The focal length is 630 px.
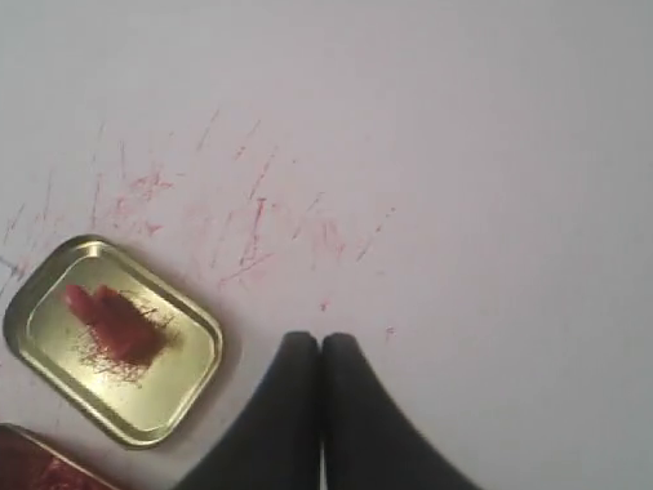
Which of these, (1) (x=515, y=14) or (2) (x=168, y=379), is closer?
(2) (x=168, y=379)

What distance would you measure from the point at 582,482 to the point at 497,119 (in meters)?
0.209

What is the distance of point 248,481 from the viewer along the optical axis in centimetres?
7.4

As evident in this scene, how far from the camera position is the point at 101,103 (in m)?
0.438

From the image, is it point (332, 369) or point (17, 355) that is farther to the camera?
point (17, 355)

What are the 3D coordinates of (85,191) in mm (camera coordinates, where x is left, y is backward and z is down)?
(157, -411, -35)

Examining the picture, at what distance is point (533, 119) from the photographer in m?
0.391

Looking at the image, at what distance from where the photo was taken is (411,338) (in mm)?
349

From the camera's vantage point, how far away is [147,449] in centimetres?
34.5

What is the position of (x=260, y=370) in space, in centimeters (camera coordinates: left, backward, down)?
(3.7, -35.3, 6.9)

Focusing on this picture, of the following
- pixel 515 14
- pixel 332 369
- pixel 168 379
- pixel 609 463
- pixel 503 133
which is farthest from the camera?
pixel 515 14

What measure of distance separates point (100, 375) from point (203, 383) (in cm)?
6.2

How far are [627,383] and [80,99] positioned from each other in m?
0.382

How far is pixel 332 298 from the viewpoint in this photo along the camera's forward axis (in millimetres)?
363

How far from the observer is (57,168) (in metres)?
0.421

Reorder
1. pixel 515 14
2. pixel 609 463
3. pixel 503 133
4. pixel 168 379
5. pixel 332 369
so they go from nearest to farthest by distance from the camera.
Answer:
pixel 332 369 < pixel 609 463 < pixel 168 379 < pixel 503 133 < pixel 515 14

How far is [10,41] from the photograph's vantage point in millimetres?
471

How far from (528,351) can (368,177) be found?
0.136 meters

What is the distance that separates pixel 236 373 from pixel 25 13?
33.2 cm

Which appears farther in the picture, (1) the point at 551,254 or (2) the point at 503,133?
(2) the point at 503,133

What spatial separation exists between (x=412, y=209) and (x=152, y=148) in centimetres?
17.5

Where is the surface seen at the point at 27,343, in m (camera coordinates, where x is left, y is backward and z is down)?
(0.176, -0.375, 0.058)

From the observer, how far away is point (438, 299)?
0.355m
